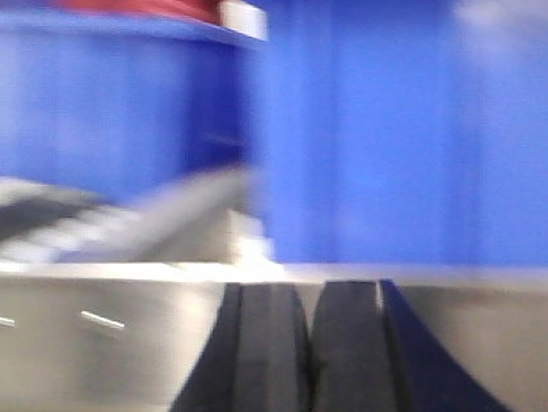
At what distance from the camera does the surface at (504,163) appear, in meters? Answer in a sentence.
Measured from the camera, the surface at (504,163) is 0.290 meters away.

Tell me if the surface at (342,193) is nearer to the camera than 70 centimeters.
Yep.

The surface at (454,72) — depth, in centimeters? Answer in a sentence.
The distance from the camera to the surface at (454,72) is 28.5 centimeters.

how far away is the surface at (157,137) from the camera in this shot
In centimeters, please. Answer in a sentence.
Measured from the camera, the surface at (157,137) is 56.9 centimeters away.

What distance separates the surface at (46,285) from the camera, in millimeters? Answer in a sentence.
From the lens, the surface at (46,285) is about 290 millimeters away.

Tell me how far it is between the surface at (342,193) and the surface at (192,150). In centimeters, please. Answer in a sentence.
In the real scene, the surface at (342,193) and the surface at (192,150) are separated by 33.6 centimeters, point to point.

